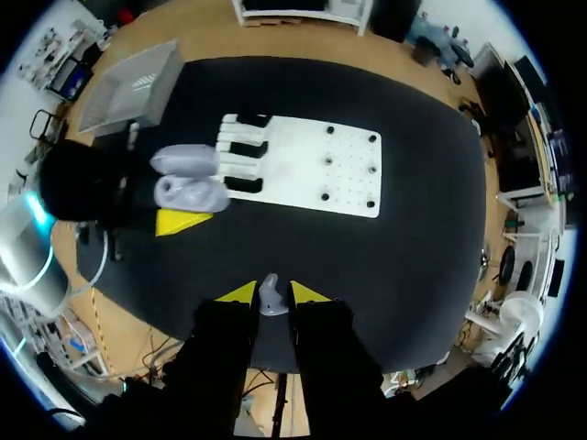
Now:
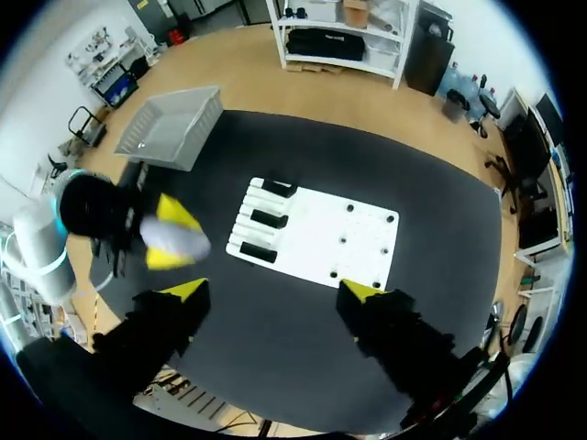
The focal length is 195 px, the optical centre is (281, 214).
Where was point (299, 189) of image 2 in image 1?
[274, 117]
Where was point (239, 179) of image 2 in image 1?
[211, 119]
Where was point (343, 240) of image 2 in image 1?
[329, 161]
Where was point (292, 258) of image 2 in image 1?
[279, 183]
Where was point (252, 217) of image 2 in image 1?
[231, 151]
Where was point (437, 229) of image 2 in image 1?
[420, 150]
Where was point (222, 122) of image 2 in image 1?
[185, 73]
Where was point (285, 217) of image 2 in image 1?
[265, 143]
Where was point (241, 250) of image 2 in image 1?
[224, 186]
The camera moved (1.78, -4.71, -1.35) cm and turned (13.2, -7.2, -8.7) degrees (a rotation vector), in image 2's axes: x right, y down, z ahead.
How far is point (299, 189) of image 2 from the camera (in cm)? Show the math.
Same point in image 1: (274, 117)
Lens distortion: too large to triangulate
Depth ~ 36.4 cm
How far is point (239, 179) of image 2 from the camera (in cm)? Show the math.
Same point in image 1: (211, 119)
Lens distortion: too large to triangulate
Depth ~ 39.8 cm
